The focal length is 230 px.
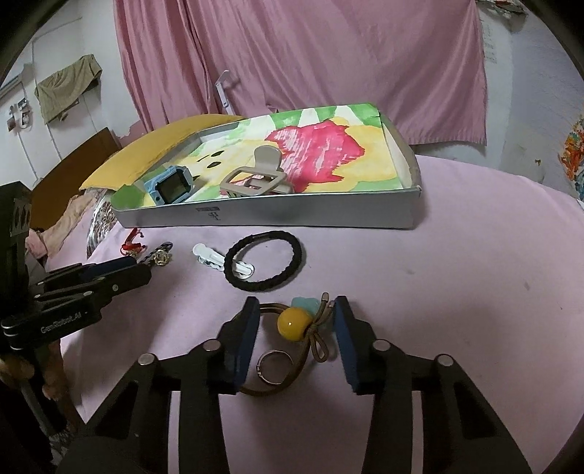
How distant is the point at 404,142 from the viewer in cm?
18.8

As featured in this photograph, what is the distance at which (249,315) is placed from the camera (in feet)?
0.321

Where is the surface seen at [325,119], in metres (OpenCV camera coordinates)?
(0.051, -0.200, 0.311)

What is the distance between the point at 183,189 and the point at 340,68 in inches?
44.82

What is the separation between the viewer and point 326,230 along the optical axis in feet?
0.561

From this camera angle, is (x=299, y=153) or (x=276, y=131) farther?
(x=276, y=131)

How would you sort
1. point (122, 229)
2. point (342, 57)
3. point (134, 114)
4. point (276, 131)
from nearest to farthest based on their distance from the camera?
point (122, 229)
point (276, 131)
point (342, 57)
point (134, 114)

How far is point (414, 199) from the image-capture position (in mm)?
134

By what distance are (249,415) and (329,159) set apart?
0.838 feet

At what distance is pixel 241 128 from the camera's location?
355 mm

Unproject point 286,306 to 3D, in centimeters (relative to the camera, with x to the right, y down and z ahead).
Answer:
(-0.4, 3.6, 13.1)

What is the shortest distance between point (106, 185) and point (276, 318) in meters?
0.651

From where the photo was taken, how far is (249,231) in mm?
185

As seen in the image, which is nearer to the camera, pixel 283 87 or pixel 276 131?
pixel 276 131

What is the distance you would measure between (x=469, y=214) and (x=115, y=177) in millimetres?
740

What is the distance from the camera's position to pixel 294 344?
0.117m

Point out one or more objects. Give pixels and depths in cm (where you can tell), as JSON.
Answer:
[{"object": "yellow bead", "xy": [292, 325], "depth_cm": 10.9}, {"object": "grey tray", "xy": [292, 215], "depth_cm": 16.6}, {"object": "silver ring", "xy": [274, 365]}]

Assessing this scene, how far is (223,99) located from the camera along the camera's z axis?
3.685 feet
